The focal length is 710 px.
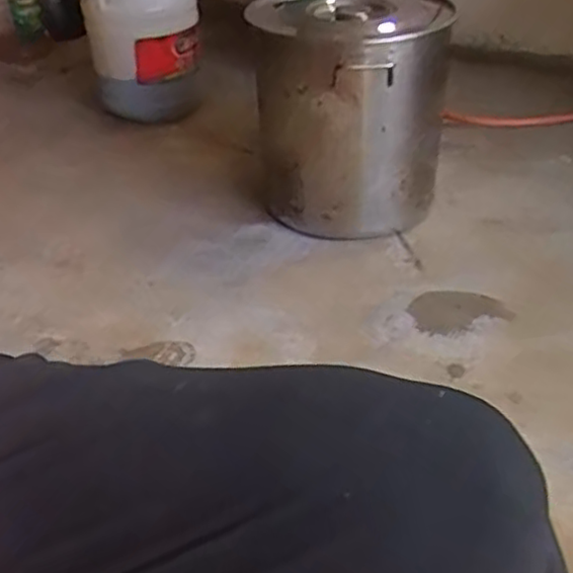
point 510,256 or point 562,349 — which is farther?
point 510,256

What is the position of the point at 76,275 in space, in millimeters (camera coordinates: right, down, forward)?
(-354, -18, 1204)

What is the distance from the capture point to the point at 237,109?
1.567 m

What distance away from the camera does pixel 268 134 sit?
1199 millimetres

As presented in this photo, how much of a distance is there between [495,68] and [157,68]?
1.018 metres

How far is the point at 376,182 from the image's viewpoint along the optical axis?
1.147 m

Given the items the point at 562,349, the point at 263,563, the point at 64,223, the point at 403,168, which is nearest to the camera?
the point at 263,563

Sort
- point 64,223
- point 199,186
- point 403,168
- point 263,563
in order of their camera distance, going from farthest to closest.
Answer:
point 199,186 > point 64,223 > point 403,168 > point 263,563

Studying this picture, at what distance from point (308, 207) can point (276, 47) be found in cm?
26.1

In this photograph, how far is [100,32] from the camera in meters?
1.452

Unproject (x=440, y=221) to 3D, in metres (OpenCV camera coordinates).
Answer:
(0.308, -0.130, 1.418)

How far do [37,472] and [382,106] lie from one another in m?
0.902

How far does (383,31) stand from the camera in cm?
109.5

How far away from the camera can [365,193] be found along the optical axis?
3.800ft

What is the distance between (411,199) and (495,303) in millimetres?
237

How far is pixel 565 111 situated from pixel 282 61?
1.144m

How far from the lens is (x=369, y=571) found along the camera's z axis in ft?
0.803

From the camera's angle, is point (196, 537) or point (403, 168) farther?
point (403, 168)

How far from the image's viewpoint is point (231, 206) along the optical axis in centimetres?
135.1

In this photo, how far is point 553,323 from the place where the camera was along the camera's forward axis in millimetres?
1100

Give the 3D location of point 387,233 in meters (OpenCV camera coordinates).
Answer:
(0.173, -0.091, 1.223)

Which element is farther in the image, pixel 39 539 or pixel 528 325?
pixel 528 325

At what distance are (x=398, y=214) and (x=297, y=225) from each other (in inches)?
6.86
